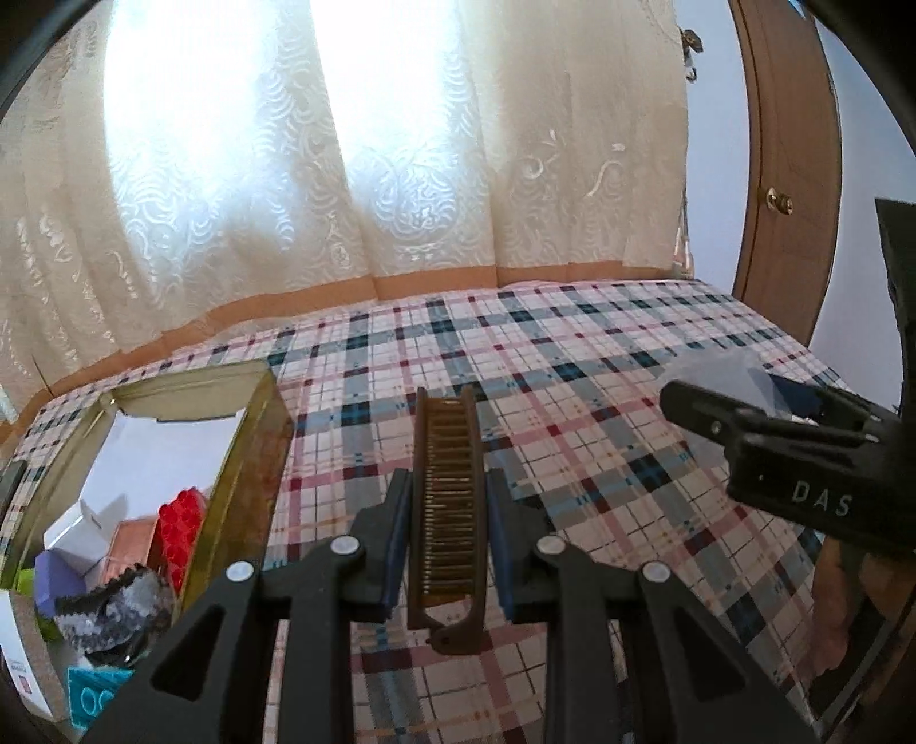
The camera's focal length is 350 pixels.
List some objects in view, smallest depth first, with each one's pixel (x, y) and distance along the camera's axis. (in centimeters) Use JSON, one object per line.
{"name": "gold storage box", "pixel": [237, 523], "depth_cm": 12.9}
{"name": "red bumpy toy", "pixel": [181, 520], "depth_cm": 13.5}

